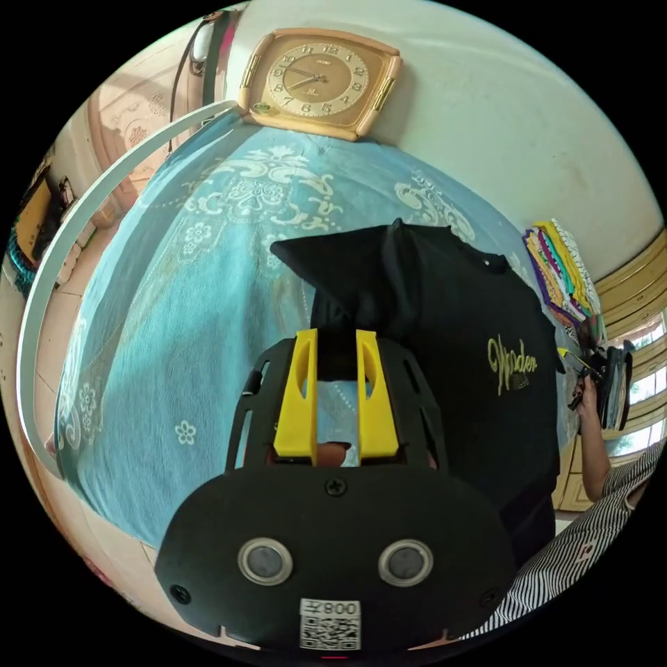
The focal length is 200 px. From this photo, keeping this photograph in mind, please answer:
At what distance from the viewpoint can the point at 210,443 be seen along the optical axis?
180 millimetres

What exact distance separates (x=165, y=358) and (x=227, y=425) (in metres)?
0.115

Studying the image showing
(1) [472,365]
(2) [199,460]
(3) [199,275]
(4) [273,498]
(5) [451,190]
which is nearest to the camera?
(4) [273,498]

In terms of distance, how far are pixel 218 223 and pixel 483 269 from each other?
2.055 ft

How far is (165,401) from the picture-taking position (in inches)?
6.87

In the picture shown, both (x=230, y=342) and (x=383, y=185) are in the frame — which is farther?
(x=383, y=185)

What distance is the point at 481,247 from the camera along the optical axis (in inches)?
18.80

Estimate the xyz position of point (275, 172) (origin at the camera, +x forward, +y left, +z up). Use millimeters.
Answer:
(328, 136, 371)

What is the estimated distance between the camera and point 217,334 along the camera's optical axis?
217mm

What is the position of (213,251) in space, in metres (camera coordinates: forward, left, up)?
(0.245, 0.186, 0.134)

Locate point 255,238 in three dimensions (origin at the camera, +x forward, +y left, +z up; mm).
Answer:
(269, 128, 159)

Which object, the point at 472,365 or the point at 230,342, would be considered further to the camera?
the point at 472,365

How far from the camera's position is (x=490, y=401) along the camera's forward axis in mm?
312

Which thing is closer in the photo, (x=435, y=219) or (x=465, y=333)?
(x=465, y=333)

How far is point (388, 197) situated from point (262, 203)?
30.3 cm

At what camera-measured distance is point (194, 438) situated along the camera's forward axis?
17.5 centimetres

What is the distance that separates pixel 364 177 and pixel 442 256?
28.9cm

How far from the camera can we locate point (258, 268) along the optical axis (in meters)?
0.257

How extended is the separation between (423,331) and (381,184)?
41.2 centimetres

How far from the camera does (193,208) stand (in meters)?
0.249

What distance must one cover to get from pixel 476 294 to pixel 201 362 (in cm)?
53.5

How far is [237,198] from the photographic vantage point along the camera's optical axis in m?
0.282

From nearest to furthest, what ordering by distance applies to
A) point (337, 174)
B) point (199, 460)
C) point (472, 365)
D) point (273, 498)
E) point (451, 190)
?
1. point (273, 498)
2. point (199, 460)
3. point (472, 365)
4. point (337, 174)
5. point (451, 190)
